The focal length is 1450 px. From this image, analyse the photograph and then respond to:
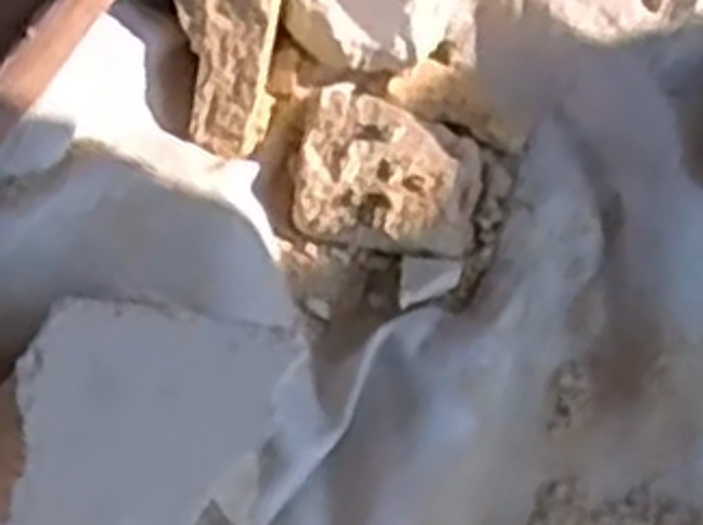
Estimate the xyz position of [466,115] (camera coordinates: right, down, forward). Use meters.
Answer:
(0.048, -0.061, 0.607)

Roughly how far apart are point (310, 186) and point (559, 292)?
109 millimetres

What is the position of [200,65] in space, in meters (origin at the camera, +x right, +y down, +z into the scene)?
(-0.061, -0.079, 0.582)

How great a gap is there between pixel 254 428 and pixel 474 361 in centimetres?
10.4

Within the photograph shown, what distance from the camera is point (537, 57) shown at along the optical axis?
62.7 cm

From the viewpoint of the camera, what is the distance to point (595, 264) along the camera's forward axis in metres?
0.60

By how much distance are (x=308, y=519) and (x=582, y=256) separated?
0.16 meters

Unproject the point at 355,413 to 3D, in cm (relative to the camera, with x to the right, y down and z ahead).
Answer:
(0.2, 5.8, 55.1)

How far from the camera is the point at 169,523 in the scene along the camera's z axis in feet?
1.58

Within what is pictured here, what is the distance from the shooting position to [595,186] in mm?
608

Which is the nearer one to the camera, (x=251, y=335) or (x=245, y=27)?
(x=251, y=335)

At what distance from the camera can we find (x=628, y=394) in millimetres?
580

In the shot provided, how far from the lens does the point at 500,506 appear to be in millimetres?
563

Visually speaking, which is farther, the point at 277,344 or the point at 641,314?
the point at 641,314

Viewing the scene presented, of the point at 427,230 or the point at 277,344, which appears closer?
the point at 277,344

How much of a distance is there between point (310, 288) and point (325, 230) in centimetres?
2.5

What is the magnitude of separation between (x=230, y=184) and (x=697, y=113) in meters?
0.20

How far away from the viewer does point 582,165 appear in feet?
2.00

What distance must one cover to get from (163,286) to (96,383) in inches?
2.61

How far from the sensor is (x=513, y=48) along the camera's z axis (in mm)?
630

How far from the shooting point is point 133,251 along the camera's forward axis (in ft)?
1.78
